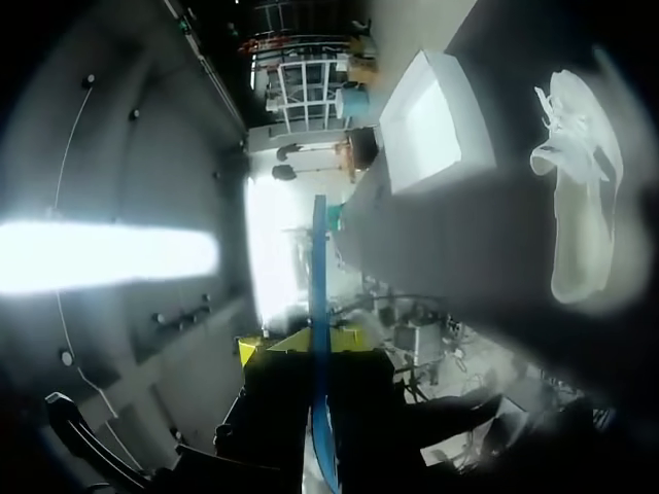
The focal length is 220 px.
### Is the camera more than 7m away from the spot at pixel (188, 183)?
no

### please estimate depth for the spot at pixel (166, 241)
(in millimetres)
2588

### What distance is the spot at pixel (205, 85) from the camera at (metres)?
2.64

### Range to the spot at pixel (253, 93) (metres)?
3.62

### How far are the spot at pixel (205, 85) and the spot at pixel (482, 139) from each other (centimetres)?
430

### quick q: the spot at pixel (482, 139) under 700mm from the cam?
yes

